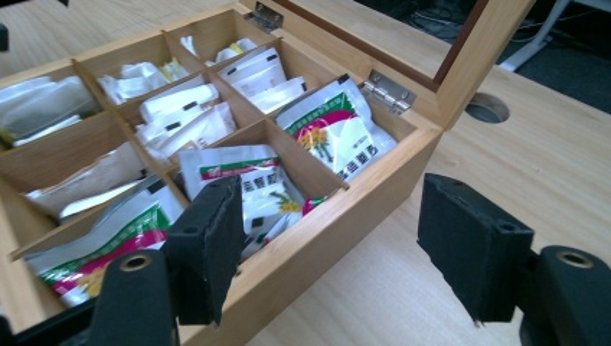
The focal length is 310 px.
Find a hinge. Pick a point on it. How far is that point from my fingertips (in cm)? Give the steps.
Where the fingertips would meet: pixel (329, 191), depth ≈ 11.2 cm
Hinge: pixel (382, 90), depth ≈ 21.8 cm
Ahead = object depth - fingertip depth = 21.8 - 11.2 = 10.6 cm
Right of the fingertips ≈ 4.5 cm
Down from the fingertips ≈ -6.4 cm
Distance = sqrt(ahead^2 + right^2 + down^2) = sqrt(10.6^2 + 4.5^2 + (-6.4)^2) = 13.2 cm
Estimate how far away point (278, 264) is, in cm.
14.0
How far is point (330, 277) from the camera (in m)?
0.212
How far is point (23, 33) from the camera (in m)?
0.384
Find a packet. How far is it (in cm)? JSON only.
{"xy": [130, 228], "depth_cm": 15.7}
